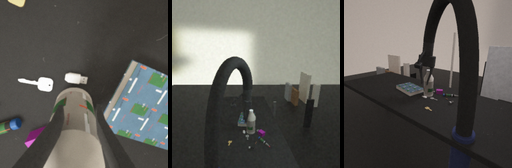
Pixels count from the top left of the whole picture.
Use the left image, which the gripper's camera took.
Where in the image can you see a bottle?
(75, 146)

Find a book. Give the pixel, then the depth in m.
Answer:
(160, 109), 0.229 m

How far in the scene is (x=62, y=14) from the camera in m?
0.191

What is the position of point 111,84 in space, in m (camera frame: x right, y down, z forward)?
(0.048, 0.001, 0.236)

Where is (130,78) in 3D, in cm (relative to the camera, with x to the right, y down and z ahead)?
(7.2, -0.9, 20.5)

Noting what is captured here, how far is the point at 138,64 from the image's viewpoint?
0.197 meters

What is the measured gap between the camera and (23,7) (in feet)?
0.610

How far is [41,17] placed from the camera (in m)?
0.192

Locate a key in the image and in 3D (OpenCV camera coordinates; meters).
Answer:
(40, 83), at (-0.072, -0.001, 0.226)

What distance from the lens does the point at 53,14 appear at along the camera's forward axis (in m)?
0.191

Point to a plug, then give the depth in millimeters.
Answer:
(76, 78), 219 millimeters

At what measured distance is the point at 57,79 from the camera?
0.228 meters

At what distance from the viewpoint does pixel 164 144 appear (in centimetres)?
26.0

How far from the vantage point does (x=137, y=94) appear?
216mm
